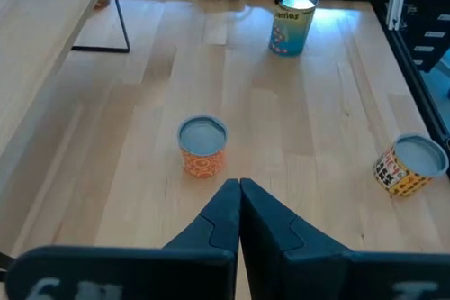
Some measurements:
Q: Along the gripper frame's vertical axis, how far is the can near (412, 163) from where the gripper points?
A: It's 0.096 metres down in the gripper's frame.
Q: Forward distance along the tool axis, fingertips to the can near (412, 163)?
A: Still 0.235 metres.
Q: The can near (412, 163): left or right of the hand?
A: I'd say right.
